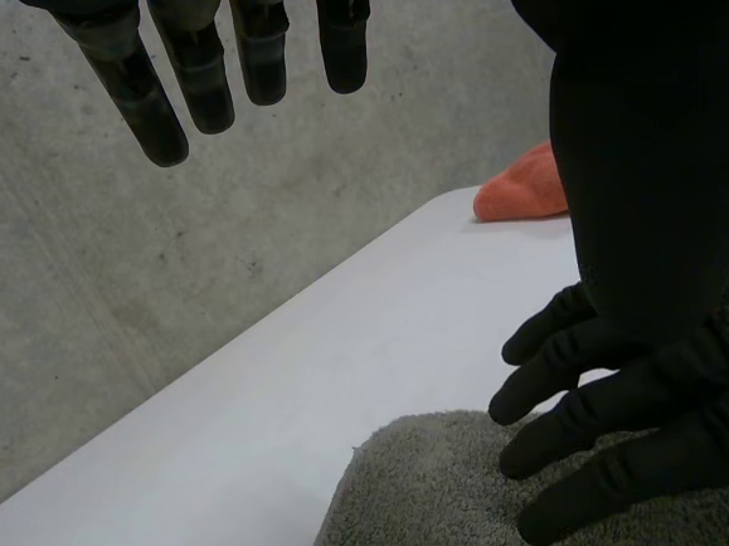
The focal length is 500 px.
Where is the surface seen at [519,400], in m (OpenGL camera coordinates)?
(0.064, -0.053, -0.207)

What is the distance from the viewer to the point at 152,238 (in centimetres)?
64.7

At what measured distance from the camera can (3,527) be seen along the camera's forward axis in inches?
19.06

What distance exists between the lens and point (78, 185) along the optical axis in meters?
0.59

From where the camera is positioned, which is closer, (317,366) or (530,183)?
(317,366)

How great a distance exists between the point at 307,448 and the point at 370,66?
2.369ft

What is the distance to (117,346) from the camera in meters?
0.62

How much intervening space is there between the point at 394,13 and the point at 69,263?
2.373ft

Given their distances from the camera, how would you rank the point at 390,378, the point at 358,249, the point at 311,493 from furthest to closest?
the point at 358,249 → the point at 390,378 → the point at 311,493

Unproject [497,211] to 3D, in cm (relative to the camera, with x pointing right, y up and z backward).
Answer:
(18.0, 8.3, -67.1)

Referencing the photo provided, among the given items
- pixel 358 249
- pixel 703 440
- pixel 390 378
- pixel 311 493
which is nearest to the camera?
pixel 703 440

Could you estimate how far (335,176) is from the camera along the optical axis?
0.84m

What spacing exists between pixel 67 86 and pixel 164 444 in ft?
1.43

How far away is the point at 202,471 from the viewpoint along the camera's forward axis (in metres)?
0.42

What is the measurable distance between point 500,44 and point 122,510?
116.3 cm

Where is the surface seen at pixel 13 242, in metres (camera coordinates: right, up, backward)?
(-0.398, 0.035, -0.549)

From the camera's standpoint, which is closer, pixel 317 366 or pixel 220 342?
pixel 317 366

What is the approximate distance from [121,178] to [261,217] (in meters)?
0.20

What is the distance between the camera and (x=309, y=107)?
0.81 meters

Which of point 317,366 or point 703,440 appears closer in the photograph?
point 703,440

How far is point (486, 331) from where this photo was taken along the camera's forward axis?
44.2 centimetres

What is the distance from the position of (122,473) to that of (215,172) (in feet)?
1.34

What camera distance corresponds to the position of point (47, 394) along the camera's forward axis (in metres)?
0.57
